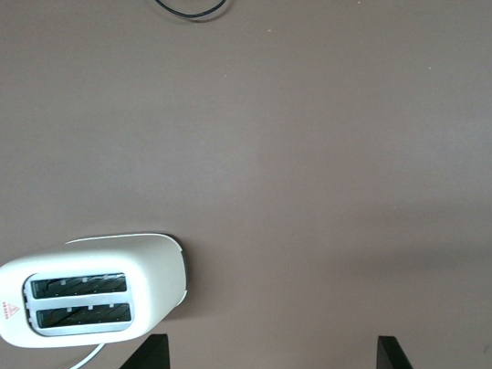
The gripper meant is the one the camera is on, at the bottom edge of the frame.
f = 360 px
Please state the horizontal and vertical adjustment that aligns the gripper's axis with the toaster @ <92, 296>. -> Go 0.281 m to the left and 0.073 m down.
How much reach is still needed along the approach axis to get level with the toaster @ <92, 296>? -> 0.335 m or so.
